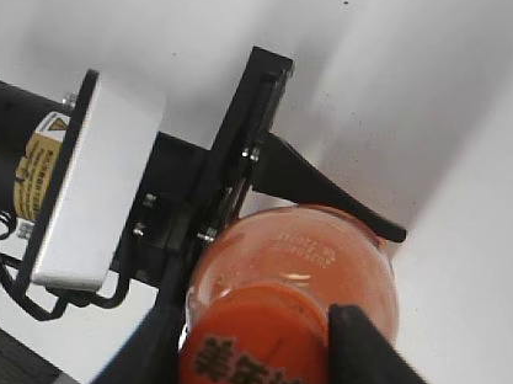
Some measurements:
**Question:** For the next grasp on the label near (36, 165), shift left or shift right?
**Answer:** Left.

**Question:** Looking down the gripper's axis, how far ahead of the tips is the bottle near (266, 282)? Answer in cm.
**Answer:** 1 centimetre.

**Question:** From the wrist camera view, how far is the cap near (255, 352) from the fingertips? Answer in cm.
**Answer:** 1 centimetre.

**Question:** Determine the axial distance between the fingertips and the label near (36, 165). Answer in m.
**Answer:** 0.14 metres.

